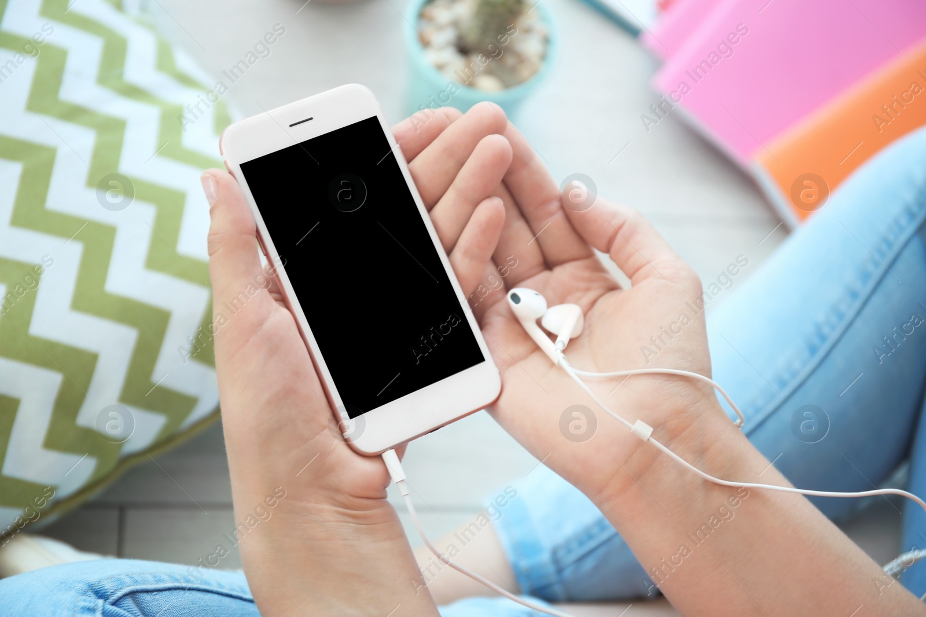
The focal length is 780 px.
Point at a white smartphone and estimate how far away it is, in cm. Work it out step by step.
Position in the image: (360, 268)
Edge pixels: (288, 106), (435, 428)
Size in the image = √((435 - 288)² + (428 - 106)²) = 354 px
True size ≈ 13.6 cm
Depth = focal length · true size / size in the image = 780 · 13.6 / 354 = 30.0 cm
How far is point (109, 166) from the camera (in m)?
0.339
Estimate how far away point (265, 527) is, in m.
0.274
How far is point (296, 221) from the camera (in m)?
0.297
